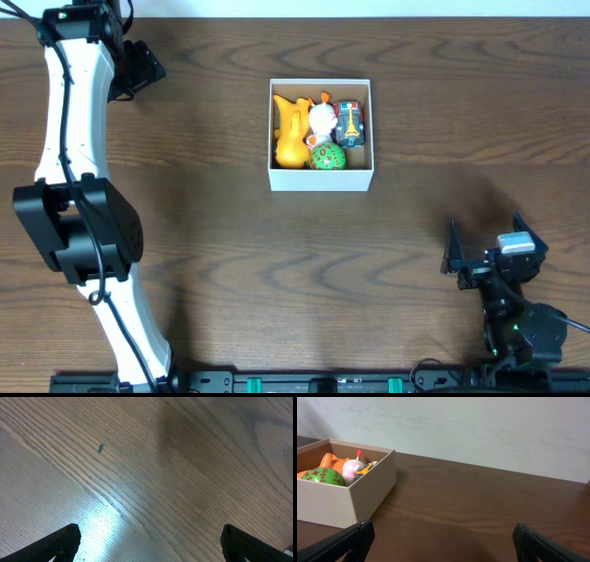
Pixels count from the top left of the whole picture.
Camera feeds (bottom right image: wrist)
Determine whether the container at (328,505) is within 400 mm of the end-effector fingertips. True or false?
True
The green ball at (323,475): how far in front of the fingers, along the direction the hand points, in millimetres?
170 mm
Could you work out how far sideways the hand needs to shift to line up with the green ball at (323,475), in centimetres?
21.5 cm left
